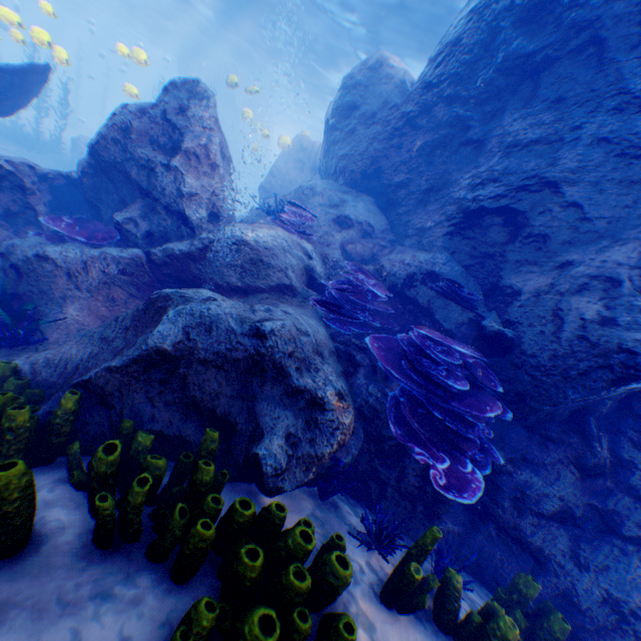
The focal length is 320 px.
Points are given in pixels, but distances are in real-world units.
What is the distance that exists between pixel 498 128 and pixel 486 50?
5.03ft

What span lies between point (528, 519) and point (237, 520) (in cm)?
401

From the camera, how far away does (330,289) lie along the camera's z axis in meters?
6.12

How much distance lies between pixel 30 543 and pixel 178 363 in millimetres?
1515

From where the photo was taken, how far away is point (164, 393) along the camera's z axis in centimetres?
311

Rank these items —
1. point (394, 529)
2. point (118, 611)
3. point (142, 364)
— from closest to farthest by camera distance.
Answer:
1. point (118, 611)
2. point (142, 364)
3. point (394, 529)

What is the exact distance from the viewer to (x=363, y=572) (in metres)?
2.79

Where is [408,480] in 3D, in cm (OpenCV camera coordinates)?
(114, 207, 416)

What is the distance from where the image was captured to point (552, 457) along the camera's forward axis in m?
4.28

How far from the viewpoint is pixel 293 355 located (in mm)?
3361

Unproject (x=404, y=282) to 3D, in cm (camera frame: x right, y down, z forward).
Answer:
(165, -74, 634)

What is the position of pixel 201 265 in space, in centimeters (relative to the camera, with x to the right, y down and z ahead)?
(-200, -92, 539)

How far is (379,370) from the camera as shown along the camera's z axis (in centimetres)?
483

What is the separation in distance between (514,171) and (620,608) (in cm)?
623

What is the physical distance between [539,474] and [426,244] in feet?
14.5

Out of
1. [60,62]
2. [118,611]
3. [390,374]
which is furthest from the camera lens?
[60,62]

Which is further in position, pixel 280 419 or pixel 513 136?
pixel 513 136

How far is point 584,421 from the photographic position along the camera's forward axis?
437 cm

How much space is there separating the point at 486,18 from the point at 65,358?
28.6 feet

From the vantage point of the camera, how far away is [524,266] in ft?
17.3

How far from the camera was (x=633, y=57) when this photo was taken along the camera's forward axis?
15.4 feet

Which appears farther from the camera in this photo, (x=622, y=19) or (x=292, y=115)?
(x=292, y=115)

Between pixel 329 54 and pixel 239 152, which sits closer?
pixel 329 54
